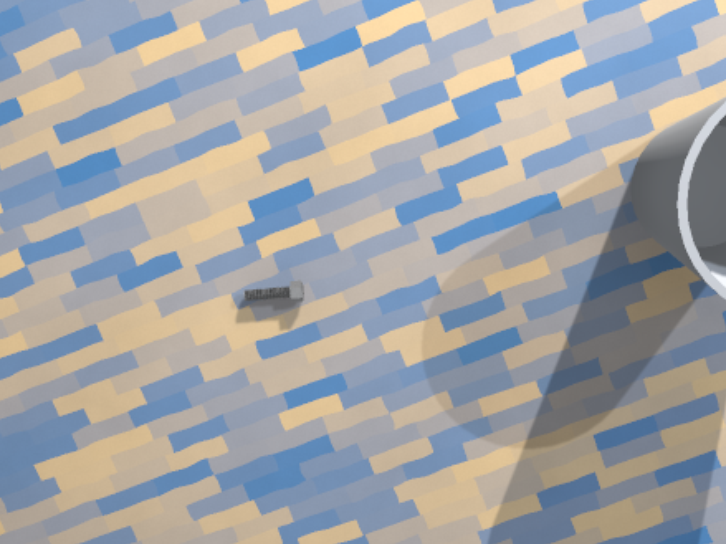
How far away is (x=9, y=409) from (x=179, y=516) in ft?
0.292

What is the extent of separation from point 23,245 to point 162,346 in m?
0.072

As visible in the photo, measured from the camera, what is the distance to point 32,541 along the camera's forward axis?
13.40 inches

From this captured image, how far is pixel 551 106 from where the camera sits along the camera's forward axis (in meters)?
0.312

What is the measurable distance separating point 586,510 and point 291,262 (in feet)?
0.557

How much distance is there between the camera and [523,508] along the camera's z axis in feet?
1.110

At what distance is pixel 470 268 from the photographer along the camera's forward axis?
322mm

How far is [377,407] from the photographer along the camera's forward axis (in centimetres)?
33.1

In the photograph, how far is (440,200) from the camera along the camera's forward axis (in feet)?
1.041

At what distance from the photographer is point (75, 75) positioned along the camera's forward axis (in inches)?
12.17

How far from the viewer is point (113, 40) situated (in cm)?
30.7

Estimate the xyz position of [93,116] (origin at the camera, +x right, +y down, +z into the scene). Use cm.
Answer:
(-11.1, -6.4, 31.2)

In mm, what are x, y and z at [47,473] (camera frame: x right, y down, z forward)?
(-141, 90, 335)

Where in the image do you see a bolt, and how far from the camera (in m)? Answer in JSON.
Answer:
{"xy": [277, 293], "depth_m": 0.317}
